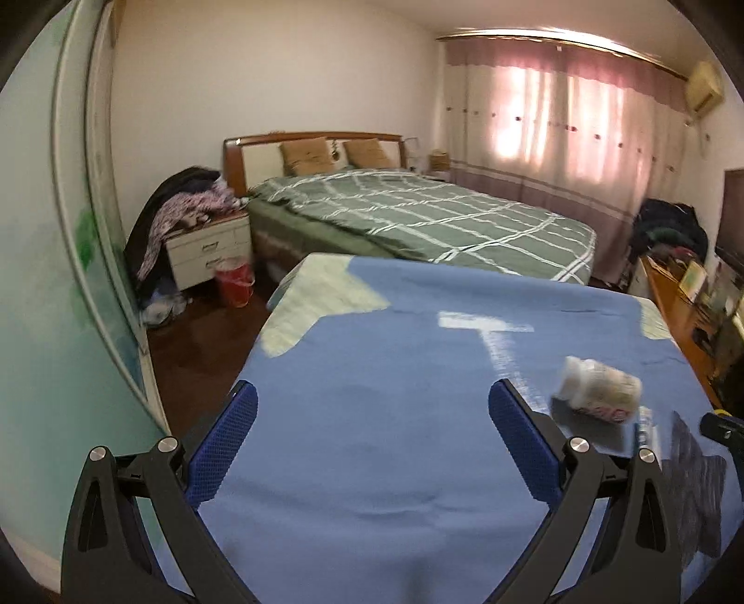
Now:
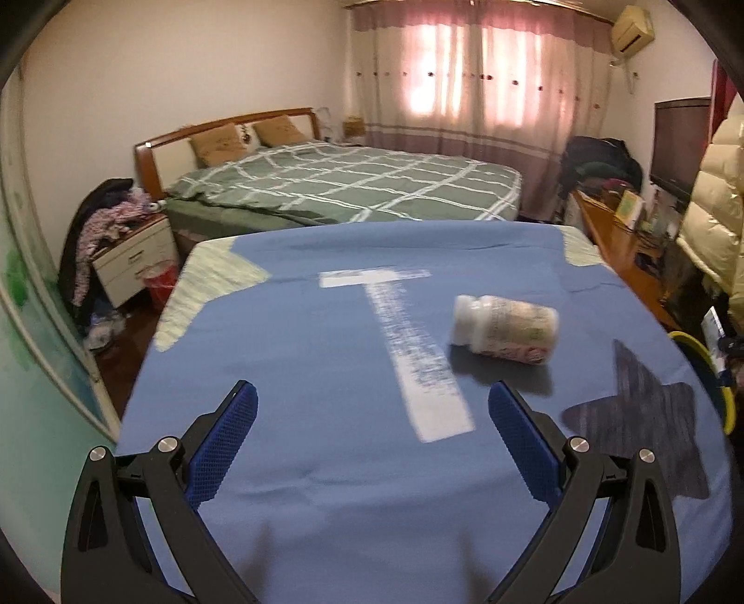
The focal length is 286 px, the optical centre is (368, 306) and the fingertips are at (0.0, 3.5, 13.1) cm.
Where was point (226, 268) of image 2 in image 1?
[343, 287]
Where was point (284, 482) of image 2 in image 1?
[407, 506]
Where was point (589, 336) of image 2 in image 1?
[655, 404]
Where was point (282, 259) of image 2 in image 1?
[399, 291]
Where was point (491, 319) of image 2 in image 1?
[593, 380]
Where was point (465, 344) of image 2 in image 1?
[566, 399]
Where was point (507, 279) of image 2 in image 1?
[596, 345]
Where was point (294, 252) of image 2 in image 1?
[410, 286]
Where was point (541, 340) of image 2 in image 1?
[627, 404]
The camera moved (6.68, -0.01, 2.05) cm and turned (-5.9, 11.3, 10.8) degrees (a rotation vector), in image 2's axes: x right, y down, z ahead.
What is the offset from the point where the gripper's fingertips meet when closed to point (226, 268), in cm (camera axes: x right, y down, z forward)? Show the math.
Same point in image 1: (343, 287)
Lens distortion: too large to triangulate
Estimated depth ≈ 31.6 cm
Right of the camera ≈ -17.3 cm
Down from the camera ≈ -4.6 cm
Offset = (right, down, depth) - fingertips = (-17.3, -4.6, 31.6) - (0.0, 3.5, 13.1) = (-17.3, -8.1, 18.5) cm
Between the fingers? no
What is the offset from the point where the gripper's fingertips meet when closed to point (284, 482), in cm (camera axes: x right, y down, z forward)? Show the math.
Same point in image 1: (407, 506)
Lens distortion: too large to triangulate
Estimated depth ≈ 14.2 cm
Right of the camera ≈ -5.1 cm
Down from the camera ≈ 10.6 cm
Offset = (right, down, depth) - fingertips = (-5.1, 10.6, 14.2) - (0.0, 3.5, 13.1) = (-5.1, 7.1, 1.1) cm
Between the fingers? no
